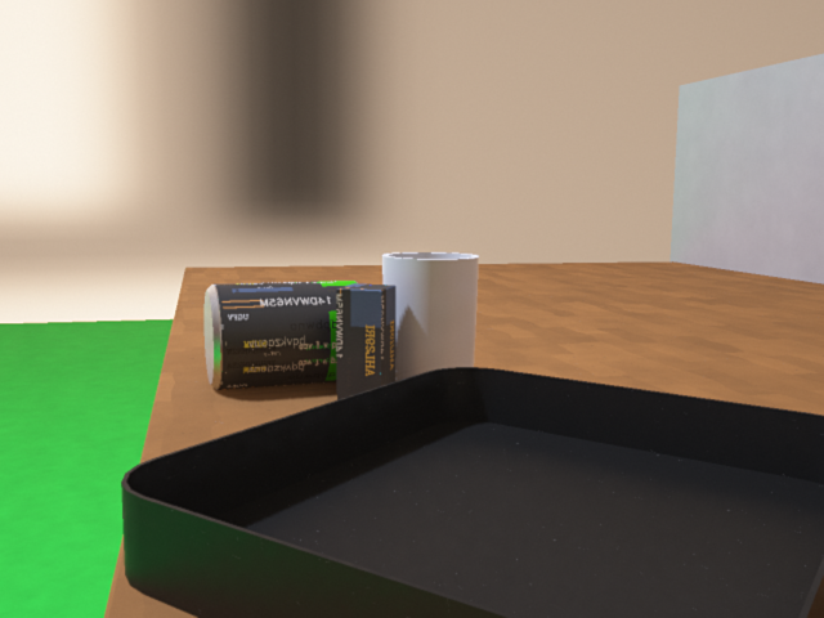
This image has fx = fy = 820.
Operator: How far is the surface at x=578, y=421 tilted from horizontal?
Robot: About 90 degrees
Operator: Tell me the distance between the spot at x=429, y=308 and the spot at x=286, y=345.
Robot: About 3.9 in
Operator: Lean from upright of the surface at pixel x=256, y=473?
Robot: About 0 degrees
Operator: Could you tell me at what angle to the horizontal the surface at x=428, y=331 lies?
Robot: About 88 degrees
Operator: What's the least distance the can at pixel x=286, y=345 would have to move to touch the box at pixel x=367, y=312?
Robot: About 0.2 in
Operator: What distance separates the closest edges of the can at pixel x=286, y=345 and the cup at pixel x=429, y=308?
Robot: About 0.3 in
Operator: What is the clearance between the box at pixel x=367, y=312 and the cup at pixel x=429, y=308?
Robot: About 0.2 in
